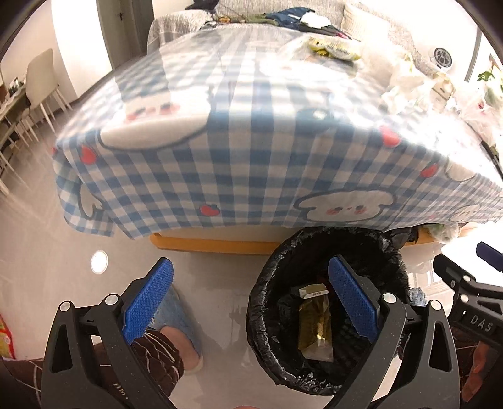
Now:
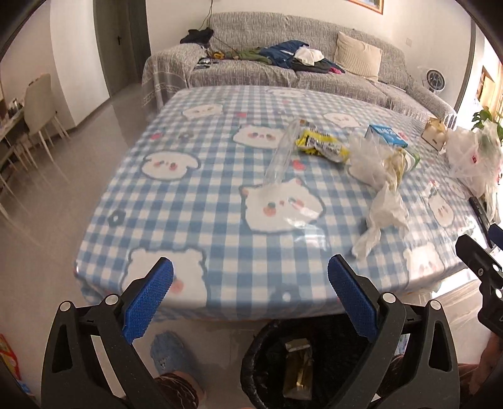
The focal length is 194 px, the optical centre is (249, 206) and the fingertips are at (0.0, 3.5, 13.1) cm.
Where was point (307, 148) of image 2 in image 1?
[318, 48]
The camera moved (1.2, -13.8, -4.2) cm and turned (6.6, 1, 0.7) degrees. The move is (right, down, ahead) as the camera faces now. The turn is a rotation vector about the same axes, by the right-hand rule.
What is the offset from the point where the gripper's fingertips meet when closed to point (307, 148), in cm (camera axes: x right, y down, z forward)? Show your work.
In image 1: (318, 48)
Lens distortion: too large to triangulate
Estimated depth ≈ 29.6 cm
Right of the camera ≈ 9.4 cm
Down from the camera ≈ -9.4 cm
Offset = (right, down, depth) − fingertips = (9.4, -9.4, 29.6) − (0.0, 3.5, 13.1) = (9.4, -12.9, 16.5) cm
Is that point where the fingertips would close? no
